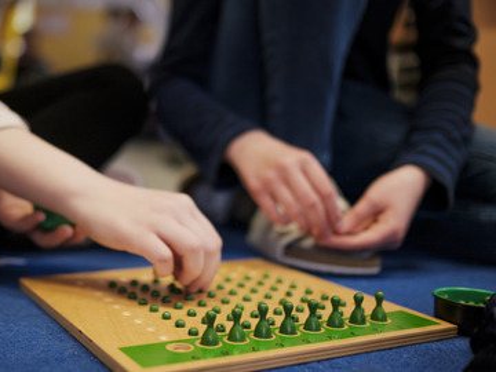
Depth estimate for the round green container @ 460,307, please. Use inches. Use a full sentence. The estimated depth of the round green container @ 460,307 from the camera is 33.7 in.
